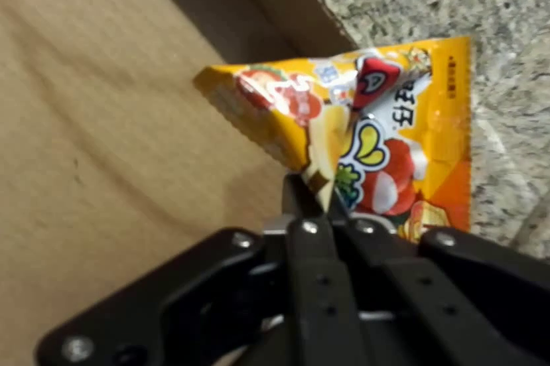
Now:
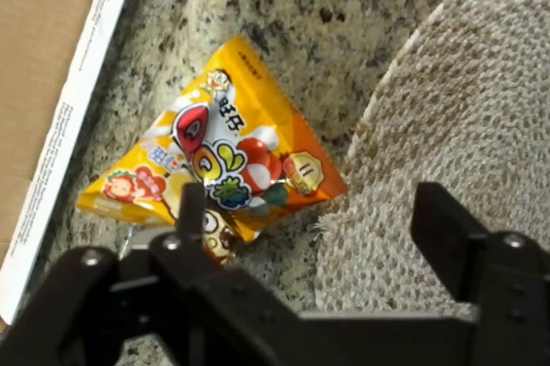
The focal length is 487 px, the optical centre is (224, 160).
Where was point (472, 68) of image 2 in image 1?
out of view
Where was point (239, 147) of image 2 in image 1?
moved
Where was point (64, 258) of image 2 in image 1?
on the gripper
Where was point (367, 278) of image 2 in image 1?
out of view
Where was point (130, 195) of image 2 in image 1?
moved
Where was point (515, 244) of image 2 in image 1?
on the gripper
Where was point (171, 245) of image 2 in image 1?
on the gripper
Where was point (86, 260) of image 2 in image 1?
on the gripper
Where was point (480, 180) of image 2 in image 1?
out of view
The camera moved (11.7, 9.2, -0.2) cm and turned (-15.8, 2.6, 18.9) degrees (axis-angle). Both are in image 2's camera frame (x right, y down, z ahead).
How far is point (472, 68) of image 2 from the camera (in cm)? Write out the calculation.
Same point in image 1: out of view, so can't triangulate
Depth by eye ~ 34.0 cm
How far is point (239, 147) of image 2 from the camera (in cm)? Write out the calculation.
Same point in image 1: it moved, so can't triangulate
Depth by eye ~ 22.9 cm
